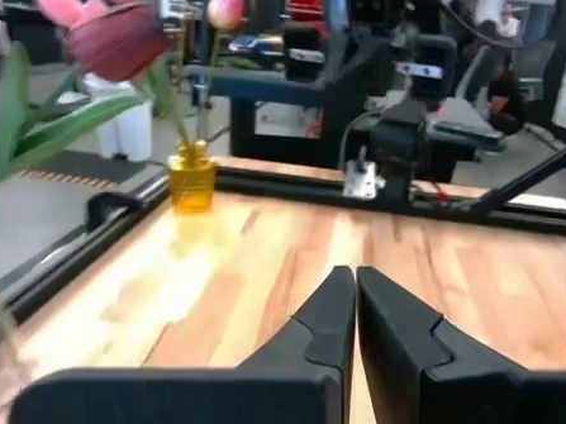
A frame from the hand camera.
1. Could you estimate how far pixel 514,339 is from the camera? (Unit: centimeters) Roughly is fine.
Looks like 41 centimeters.
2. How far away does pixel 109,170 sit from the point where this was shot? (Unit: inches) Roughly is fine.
It's 122 inches away.
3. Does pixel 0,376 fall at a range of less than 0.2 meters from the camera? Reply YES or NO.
NO
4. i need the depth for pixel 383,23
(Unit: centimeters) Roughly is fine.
Roughly 40 centimeters from the viewpoint.
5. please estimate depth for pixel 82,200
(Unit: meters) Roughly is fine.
About 2.61 meters.
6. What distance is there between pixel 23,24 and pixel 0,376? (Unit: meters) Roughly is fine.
It's about 4.63 meters.
